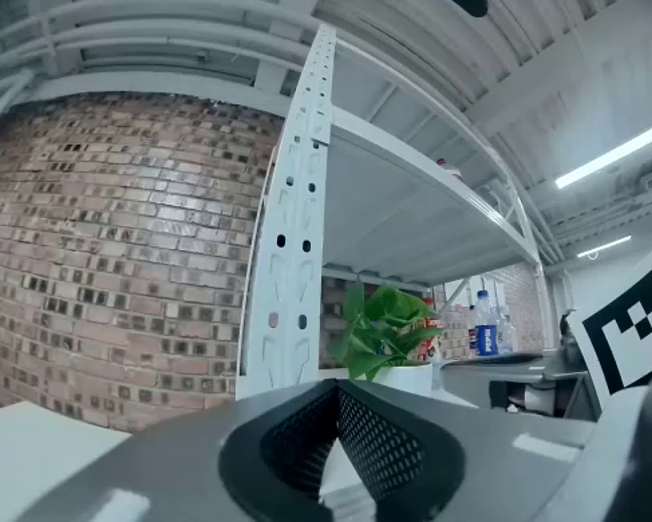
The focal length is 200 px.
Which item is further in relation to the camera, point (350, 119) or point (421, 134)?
point (421, 134)

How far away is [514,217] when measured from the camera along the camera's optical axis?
0.729m

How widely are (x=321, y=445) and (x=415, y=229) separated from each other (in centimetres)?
53.9

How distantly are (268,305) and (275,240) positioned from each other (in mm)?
51

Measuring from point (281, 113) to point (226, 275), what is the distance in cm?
104.5

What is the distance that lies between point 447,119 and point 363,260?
0.610 metres

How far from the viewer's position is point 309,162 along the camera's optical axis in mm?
194

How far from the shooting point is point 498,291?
1633 mm

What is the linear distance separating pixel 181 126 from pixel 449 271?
1.482 meters

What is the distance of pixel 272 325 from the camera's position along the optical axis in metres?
0.132

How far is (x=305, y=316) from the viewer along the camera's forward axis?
0.144m

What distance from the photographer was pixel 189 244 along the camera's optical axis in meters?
0.687

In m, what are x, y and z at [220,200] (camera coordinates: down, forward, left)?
(-0.260, 0.791, 0.440)

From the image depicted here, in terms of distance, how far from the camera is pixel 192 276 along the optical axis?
2.153 ft

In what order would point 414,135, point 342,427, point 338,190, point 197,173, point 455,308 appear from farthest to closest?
point 455,308 → point 197,173 → point 414,135 → point 338,190 → point 342,427

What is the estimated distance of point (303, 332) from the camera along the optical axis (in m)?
0.139

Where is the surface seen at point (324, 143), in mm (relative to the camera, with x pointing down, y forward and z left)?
(-130, 211, 3)

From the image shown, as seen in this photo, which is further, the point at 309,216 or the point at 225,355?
the point at 225,355

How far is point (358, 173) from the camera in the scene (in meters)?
0.345

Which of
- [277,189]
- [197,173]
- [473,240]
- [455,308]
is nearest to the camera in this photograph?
[277,189]

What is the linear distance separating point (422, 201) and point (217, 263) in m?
0.694

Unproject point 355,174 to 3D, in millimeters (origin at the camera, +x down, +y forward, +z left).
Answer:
(-156, 350, -51)

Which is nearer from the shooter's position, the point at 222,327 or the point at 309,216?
the point at 309,216
